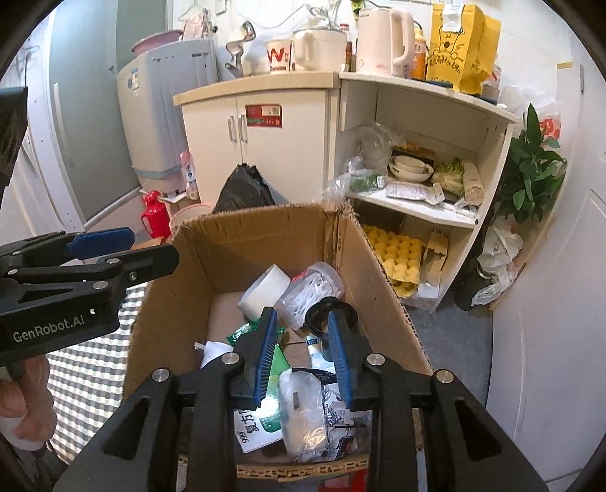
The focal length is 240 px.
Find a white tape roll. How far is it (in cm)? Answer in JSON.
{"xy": [270, 286], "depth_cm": 28.4}
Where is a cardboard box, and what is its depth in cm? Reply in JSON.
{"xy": [226, 251], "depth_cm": 31.6}
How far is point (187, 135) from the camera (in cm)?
85.6
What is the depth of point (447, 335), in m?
0.774
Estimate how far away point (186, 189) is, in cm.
104.6
